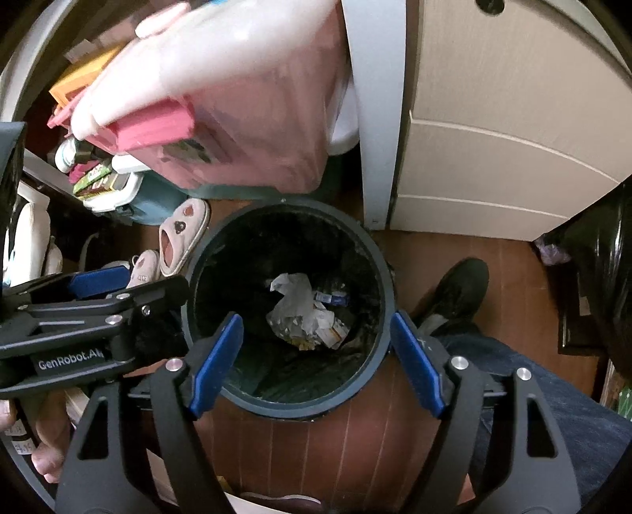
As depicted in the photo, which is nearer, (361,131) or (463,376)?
(463,376)

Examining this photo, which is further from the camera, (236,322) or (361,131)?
(361,131)

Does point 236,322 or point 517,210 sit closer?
point 236,322

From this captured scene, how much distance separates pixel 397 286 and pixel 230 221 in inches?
15.69

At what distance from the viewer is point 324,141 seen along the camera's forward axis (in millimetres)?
256

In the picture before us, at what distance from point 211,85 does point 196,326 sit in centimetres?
29.3

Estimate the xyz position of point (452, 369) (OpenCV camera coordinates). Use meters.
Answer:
(0.048, 0.041, 0.069)

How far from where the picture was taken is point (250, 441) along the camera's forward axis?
49.6 cm

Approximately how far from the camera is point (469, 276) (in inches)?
17.52

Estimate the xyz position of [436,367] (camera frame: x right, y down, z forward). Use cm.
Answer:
(4.3, 4.1, 7.4)

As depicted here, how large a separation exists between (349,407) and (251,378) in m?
0.314

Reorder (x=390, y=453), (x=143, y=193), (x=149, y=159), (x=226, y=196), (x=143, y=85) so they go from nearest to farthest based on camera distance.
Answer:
(x=143, y=85) → (x=149, y=159) → (x=390, y=453) → (x=143, y=193) → (x=226, y=196)

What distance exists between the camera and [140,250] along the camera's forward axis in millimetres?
719

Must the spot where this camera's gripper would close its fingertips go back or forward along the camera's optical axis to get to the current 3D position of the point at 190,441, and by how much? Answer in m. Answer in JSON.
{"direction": "back", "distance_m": 0.084}

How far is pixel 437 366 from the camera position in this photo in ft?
0.242

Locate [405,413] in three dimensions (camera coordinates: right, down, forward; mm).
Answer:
(209, 376, 456)

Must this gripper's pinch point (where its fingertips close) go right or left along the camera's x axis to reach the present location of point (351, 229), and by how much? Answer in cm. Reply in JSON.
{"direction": "right", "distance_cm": 3.9}

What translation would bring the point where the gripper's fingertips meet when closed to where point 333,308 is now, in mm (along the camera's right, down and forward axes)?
(37, 82, 392)

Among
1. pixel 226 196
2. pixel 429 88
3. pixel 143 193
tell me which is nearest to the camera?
pixel 429 88

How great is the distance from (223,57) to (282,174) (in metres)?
0.162

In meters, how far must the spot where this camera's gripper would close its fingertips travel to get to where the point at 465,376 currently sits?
0.082

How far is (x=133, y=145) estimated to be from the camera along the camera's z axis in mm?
149

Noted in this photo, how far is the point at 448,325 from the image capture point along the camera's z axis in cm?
34.0

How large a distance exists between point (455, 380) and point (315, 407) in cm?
21.2

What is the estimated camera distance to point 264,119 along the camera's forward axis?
15.6cm

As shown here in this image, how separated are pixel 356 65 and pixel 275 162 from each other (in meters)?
0.123

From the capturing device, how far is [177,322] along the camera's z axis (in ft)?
1.321
